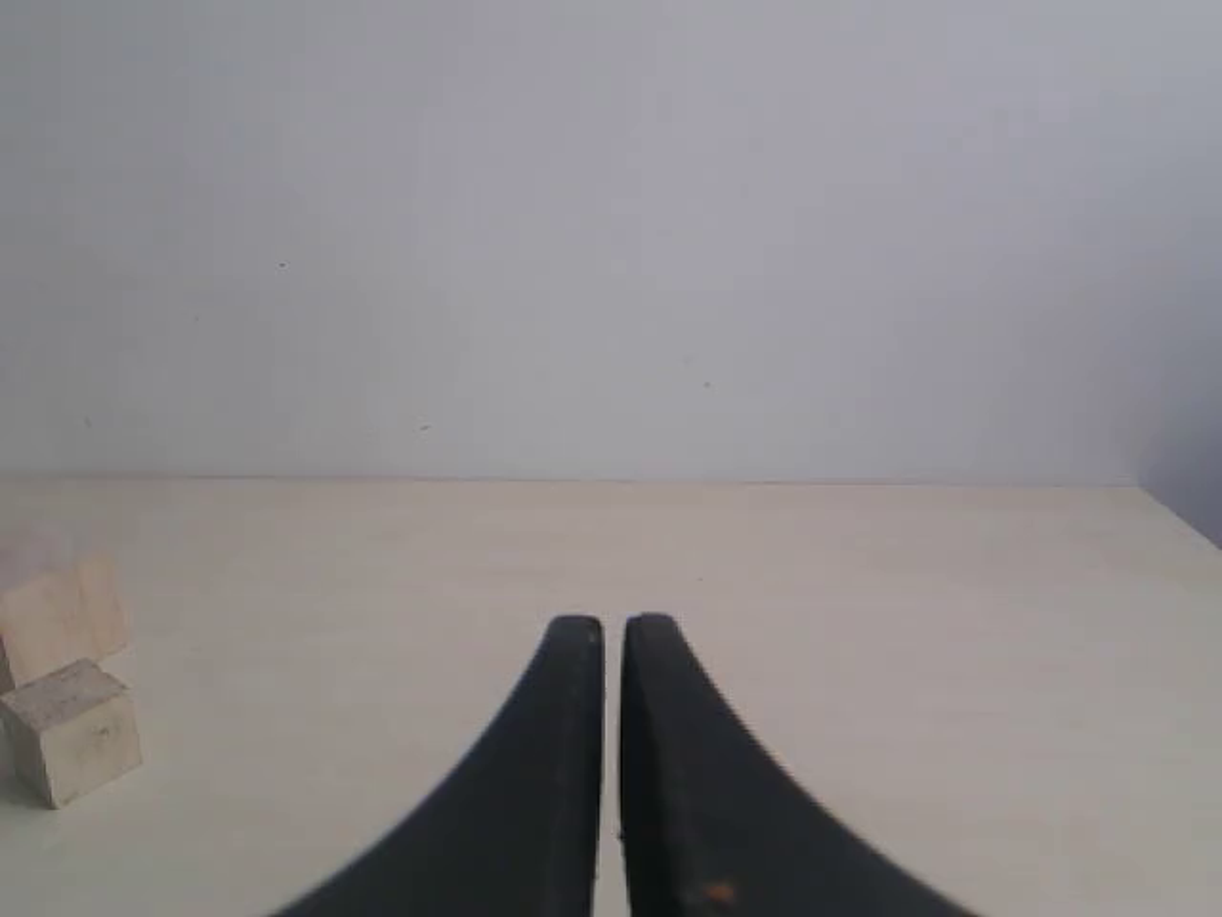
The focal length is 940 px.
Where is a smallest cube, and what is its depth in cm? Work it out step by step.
Position in the image: (73, 730)
Edges: (46, 675), (96, 788)
Size in pixels = √((96 - 46)² + (788 - 675)²) = 124 px
Real size ≈ 5.4 cm
Depth = focal length · real size / size in pixels = 940 · 5.4 / 124 = 40.9 cm
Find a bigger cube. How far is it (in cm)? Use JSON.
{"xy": [62, 610], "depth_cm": 48.1}
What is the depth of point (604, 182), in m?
0.615
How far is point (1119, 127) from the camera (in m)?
0.605
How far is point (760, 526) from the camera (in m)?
0.645
